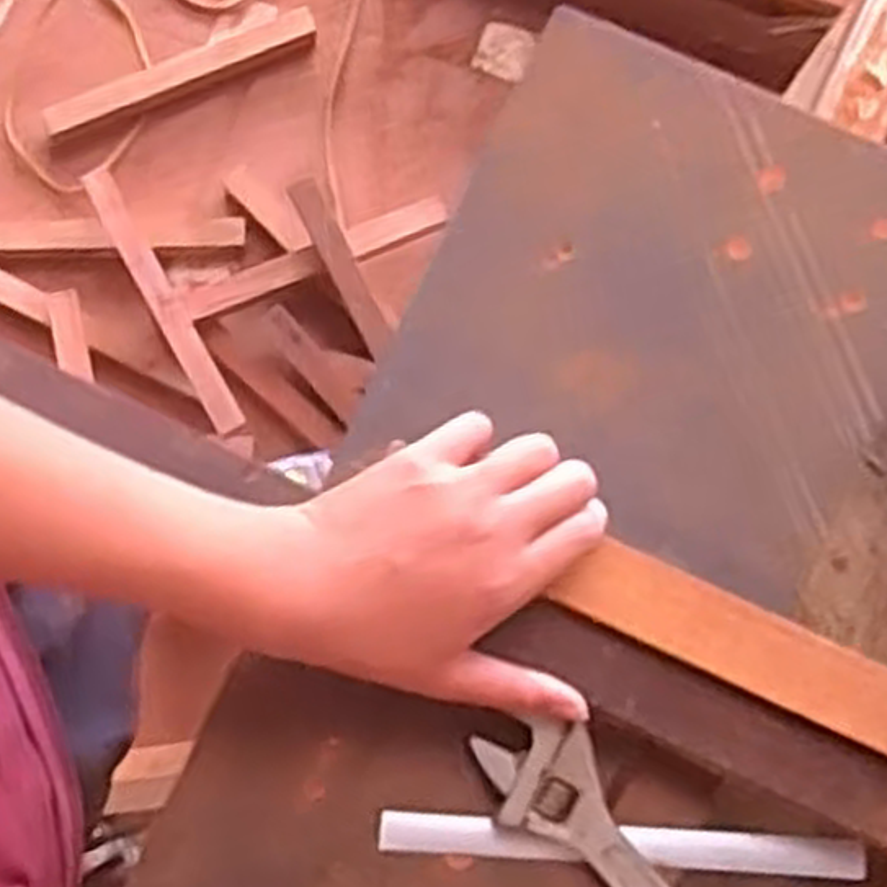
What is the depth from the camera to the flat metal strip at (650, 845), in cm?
53.1
